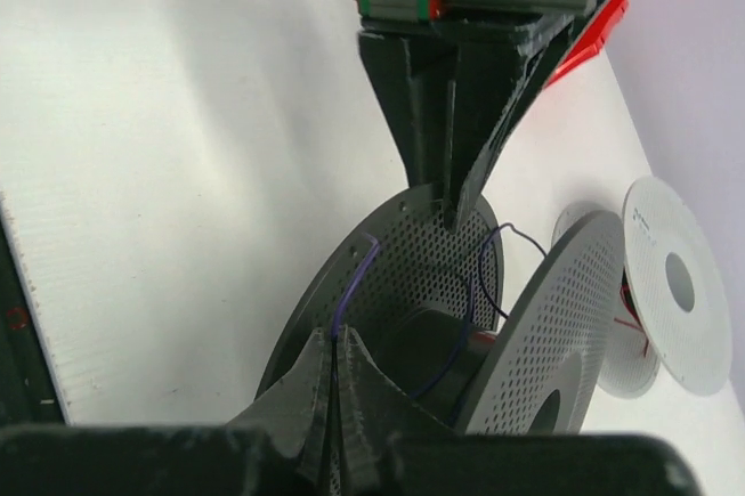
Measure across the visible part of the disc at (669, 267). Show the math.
True size ≈ 19.3 cm
Edges: (643, 178), (708, 394)
Apparent size = √((708 − 643)² + (394 − 178)²) = 226 px
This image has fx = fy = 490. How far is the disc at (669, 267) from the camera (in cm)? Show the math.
Depth = focal length × true size ÷ apparent size = 490 × 19.3 ÷ 226 = 41.8 cm
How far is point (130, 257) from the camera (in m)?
0.233
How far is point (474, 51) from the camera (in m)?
0.156
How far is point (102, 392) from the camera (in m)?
0.212
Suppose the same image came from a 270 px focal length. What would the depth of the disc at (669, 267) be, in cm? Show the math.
Depth = focal length × true size ÷ apparent size = 270 × 19.3 ÷ 226 = 23.1 cm
